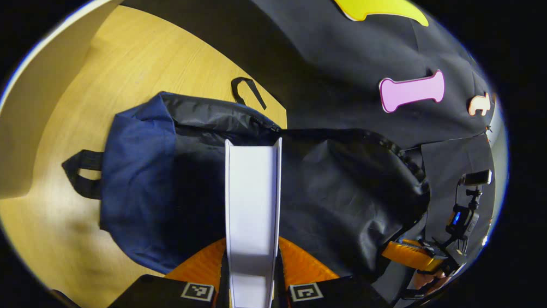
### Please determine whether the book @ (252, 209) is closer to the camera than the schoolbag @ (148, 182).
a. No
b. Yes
b

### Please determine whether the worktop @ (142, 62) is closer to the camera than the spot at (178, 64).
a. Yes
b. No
a

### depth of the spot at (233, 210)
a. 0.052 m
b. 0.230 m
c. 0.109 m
c

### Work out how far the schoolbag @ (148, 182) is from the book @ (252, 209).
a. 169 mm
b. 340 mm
a

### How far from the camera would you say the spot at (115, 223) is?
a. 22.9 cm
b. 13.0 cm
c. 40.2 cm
b

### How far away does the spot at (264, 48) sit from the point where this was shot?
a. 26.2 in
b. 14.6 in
b

